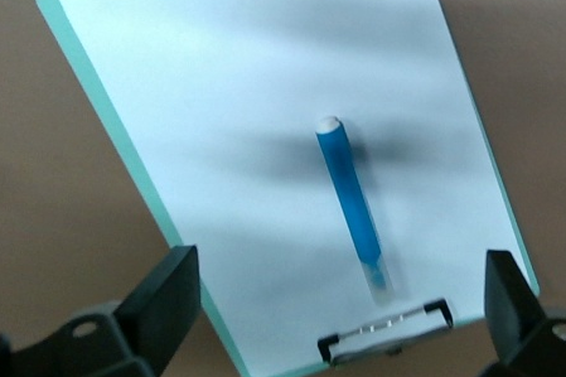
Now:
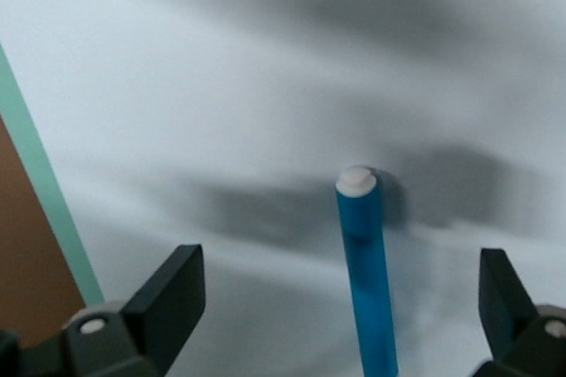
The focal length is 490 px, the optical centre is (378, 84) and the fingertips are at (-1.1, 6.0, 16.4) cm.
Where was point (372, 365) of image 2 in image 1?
[362, 246]
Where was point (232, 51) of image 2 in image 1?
[240, 57]
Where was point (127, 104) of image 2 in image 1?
[182, 103]
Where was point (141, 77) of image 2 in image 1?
[189, 85]
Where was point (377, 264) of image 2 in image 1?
[351, 176]
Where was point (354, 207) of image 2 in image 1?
[328, 140]
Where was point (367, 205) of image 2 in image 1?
[337, 138]
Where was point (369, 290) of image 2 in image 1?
[350, 193]
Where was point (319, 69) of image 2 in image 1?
[293, 60]
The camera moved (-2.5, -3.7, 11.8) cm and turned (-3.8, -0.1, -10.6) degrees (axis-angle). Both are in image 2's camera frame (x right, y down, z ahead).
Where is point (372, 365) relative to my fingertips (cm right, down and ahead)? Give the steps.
Same point in image 1: (362, 246)
Lens distortion: small
Without the rotation = (362, 246) rotated by (3.8, 0.1, 10.6) degrees = (337, 205)
Shift in y = 205 - 365 = -160 px
Pixels from centre = 205 - 84 = 121 px
Depth = (focal length · move down - pixels from centre · move ahead) / shift = (490 · (-3.7) - 121 · 11.8) / (-160) = (-1813 - 1427.8) / (-160) = -3240.8 / (-160) = 20.3 cm
Right of the camera = (x - centre x) · depth / focal length = (372 - 378) · 20.3 / 490 = -0.2 cm
Down from the camera = (y - centre y) · depth / focal length = (365 - 84) · 20.3 / 490 = 11.6 cm
From the fingertips = (right, down, depth) - fingertips = (-0.2, 11.6, 20.3) - (-1.1, 6.0, 16.4) = (0.9, 5.6, 3.9) cm
If I closed now, would that point be between the fingertips? no
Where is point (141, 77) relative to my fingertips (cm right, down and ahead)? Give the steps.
Same point in image 1: (189, 85)
Lens distortion: small
Without the rotation = (189, 85) rotated by (3.8, 0.1, 10.6) degrees = (195, 18)
Shift in y = 18 - 77 = -59 px
Pixels from centre = 18 - 84 = -66 px
Depth = (focal length · move down - pixels from centre · move ahead) / shift = (490 · (-3.7) - (-66) · 11.8) / (-59) = (-1813 - (-778.8)) / (-59) = -1034.2 / (-59) = 17.5 cm
Right of the camera = (x - centre x) · depth / focal length = (141 - 378) · 17.5 / 490 = -8.5 cm
Down from the camera = (y - centre y) · depth / focal length = (77 - 84) · 17.5 / 490 = -0.2 cm
From the fingertips = (right, down, depth) - fingertips = (-8.5, -0.2, 17.5) - (-1.1, 6.0, 16.4) = (-7.4, -6.2, 1.1) cm
If I closed now, would that point be between the fingertips? no
